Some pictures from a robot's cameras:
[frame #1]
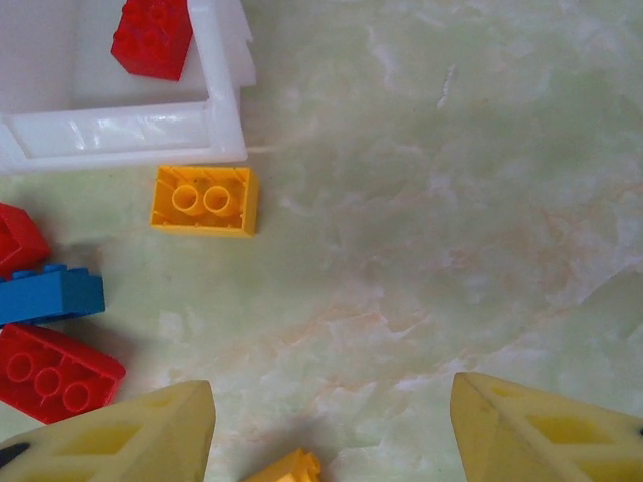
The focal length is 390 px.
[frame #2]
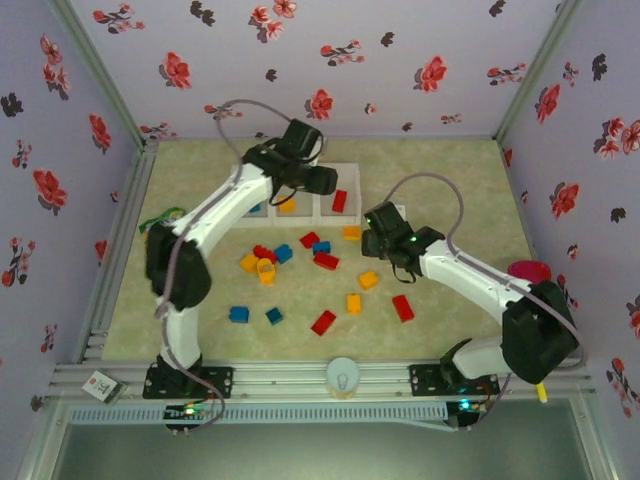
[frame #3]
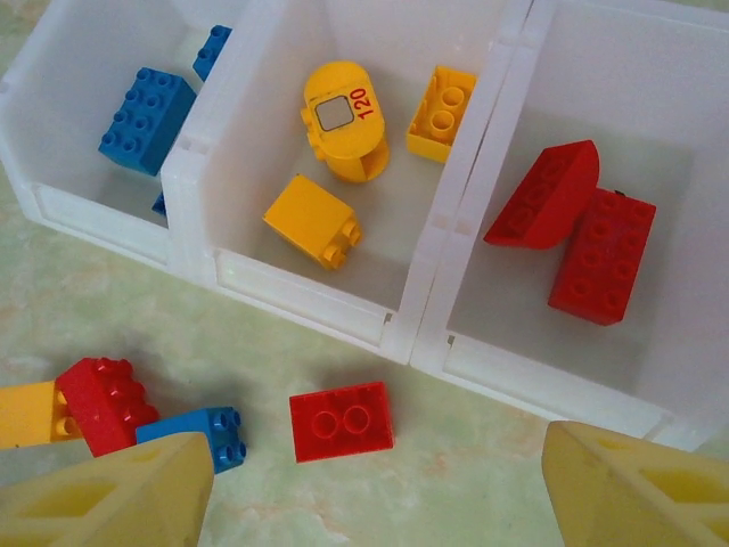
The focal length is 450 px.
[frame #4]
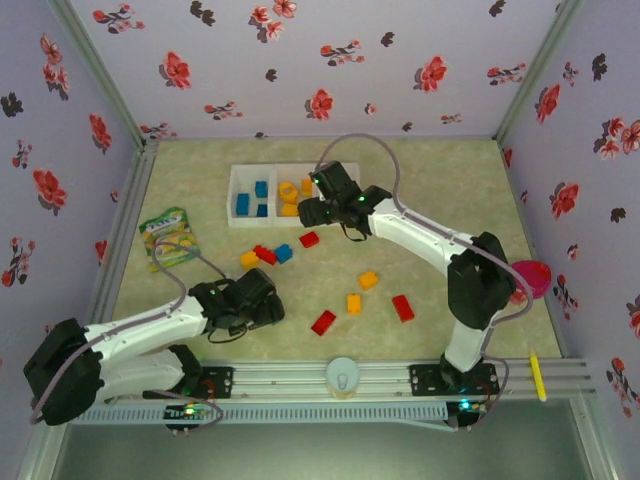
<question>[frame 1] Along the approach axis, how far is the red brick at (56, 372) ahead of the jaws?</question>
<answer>Around 2.7 inches to go.</answer>
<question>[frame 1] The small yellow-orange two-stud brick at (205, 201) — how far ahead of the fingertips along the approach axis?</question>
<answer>About 4.4 inches along the axis.</answer>
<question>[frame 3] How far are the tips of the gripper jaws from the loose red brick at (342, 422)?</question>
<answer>My estimate: 5.2 inches.</answer>
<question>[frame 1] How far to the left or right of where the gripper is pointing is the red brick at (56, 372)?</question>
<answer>It's 5.0 inches to the left.</answer>
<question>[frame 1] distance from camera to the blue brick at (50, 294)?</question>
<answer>It's roughly 7.0 inches from the lens.</answer>
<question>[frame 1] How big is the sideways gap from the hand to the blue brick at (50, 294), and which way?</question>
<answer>I'd say 5.0 inches to the left.</answer>
